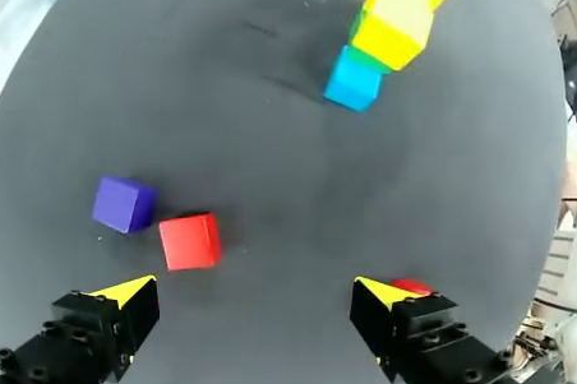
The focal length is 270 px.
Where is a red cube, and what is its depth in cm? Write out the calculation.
Pixel: (189, 241)
Edges: (186, 215), (195, 268)
Span in the image = √((195 − 186)² + (268 − 215)²) = 54 px
True span ≈ 3.2 cm
Depth = focal length × true span / span in the image = 270 × 3.2 / 54 = 16.0 cm
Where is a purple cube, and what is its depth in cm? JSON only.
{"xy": [123, 202], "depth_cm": 15.5}
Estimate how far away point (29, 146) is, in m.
0.19
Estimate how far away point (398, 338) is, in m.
0.06
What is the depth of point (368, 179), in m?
0.18
